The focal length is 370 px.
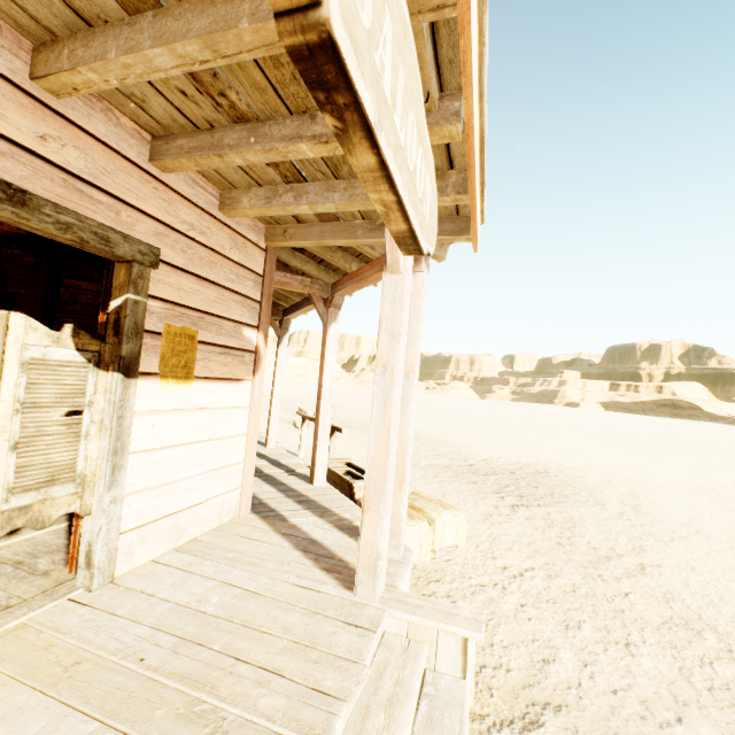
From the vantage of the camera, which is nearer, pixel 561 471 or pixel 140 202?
pixel 140 202

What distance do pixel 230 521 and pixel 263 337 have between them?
72.7 inches

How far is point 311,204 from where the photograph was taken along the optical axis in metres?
2.84

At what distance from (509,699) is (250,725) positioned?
5.48 feet

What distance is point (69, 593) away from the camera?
224 centimetres

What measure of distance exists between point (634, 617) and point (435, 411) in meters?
29.3

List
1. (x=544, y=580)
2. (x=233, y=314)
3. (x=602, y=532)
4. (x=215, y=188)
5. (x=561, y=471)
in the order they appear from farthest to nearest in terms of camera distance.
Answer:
(x=561, y=471)
(x=602, y=532)
(x=544, y=580)
(x=233, y=314)
(x=215, y=188)

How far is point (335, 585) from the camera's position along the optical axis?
261 centimetres

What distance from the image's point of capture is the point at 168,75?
1703 mm

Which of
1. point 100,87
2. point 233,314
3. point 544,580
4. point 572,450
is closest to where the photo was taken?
point 100,87

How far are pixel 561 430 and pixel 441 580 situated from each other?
953 inches

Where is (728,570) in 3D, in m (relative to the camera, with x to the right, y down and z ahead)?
(4.46, 2.50, 4.54)

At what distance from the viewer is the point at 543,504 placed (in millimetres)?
6641

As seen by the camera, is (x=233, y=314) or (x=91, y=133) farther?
(x=233, y=314)

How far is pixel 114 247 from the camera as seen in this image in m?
2.25

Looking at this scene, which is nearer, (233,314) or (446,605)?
(446,605)

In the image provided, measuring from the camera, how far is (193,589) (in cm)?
241

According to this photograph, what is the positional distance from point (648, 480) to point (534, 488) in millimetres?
4462

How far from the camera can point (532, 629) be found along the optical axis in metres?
3.01

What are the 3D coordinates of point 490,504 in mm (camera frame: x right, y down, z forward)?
(2131, 2369, 6344)

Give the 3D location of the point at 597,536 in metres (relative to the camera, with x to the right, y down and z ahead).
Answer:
(3.30, 2.43, 5.27)

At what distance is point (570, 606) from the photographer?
3.40 meters

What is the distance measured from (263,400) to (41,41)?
26.1 meters
